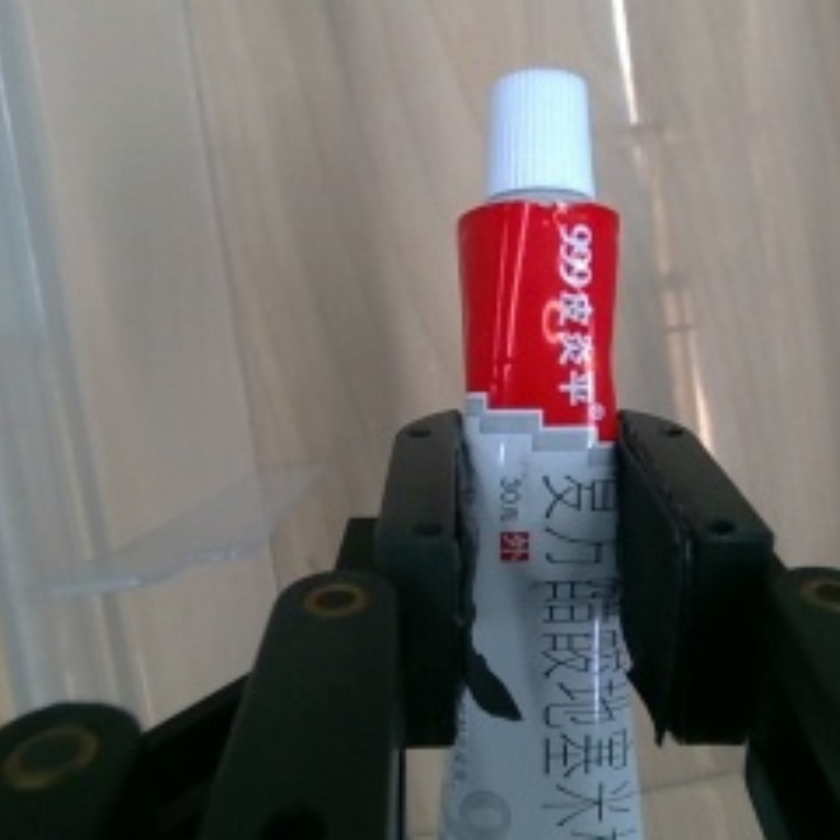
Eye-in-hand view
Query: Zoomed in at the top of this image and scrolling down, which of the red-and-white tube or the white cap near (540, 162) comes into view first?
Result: the white cap
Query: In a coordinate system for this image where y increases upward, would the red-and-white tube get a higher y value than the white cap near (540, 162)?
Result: no
